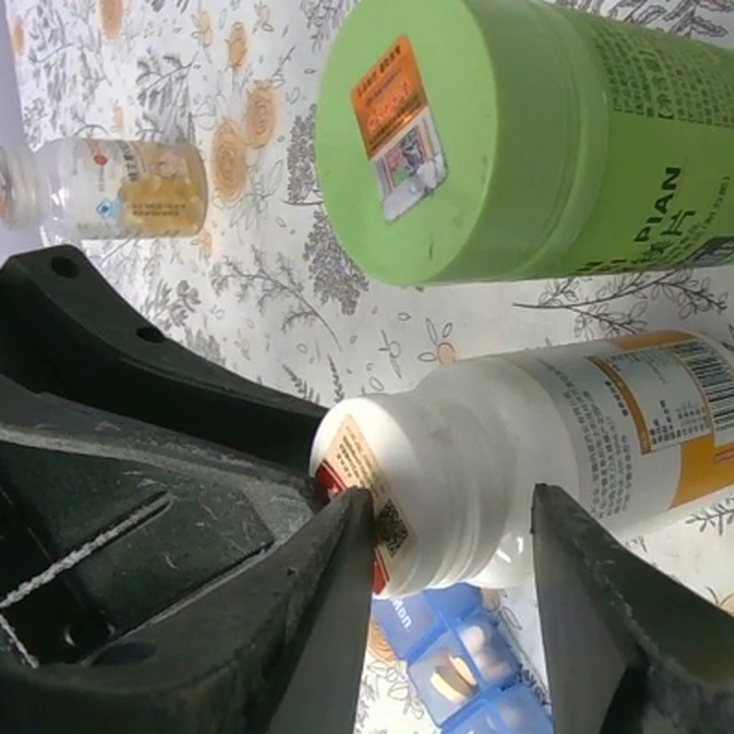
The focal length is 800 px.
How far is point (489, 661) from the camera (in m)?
0.289
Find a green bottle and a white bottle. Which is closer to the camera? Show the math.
Green bottle: at (550, 141), depth ≈ 12.1 cm
White bottle: at (89, 187), depth ≈ 38.9 cm
Depths: 12.1 < 38.9
Closer to the camera: green bottle
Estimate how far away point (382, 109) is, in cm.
13.2
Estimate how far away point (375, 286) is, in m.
0.323
